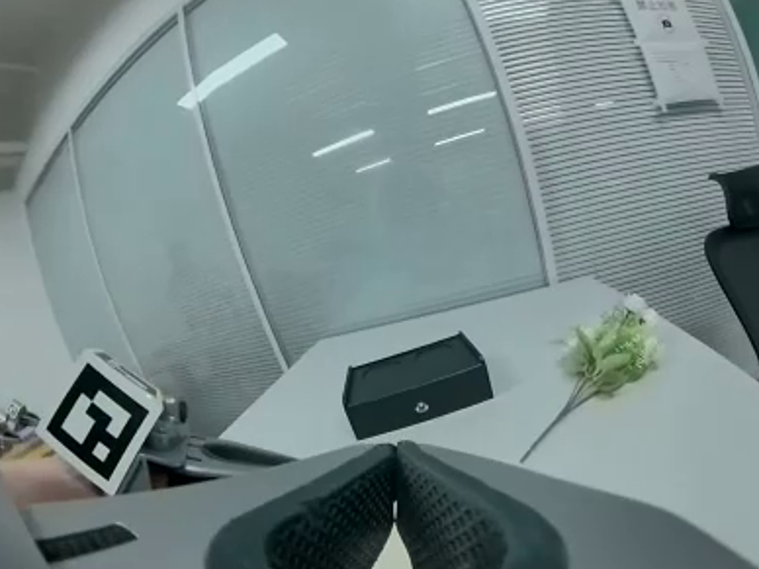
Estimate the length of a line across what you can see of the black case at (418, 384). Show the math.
Physical size ≈ 24.0 cm
Edges: (345, 409), (484, 363)
Apparent size = √((484 - 345)² + (409 - 363)²) = 146 px
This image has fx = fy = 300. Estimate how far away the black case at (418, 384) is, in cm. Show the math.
Depth = focal length × physical size / apparent size = 300 × 24.0 / 146 = 49.3 cm
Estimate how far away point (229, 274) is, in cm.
116.0
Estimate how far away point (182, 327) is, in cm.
128.4
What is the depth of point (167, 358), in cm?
136.4
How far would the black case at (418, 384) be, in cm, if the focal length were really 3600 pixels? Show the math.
Depth = focal length × physical size / apparent size = 3600 × 24.0 / 146 = 591.8 cm
